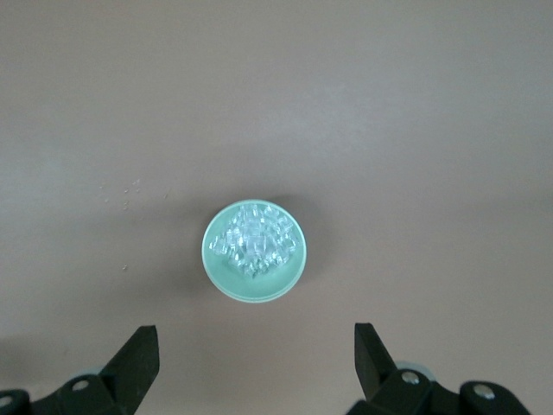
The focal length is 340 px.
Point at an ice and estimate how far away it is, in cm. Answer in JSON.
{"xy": [256, 240], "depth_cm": 45.4}
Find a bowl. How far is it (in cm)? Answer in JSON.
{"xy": [226, 278], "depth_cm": 44.9}
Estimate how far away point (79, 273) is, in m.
0.490
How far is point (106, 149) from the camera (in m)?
0.466
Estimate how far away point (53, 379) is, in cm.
51.4
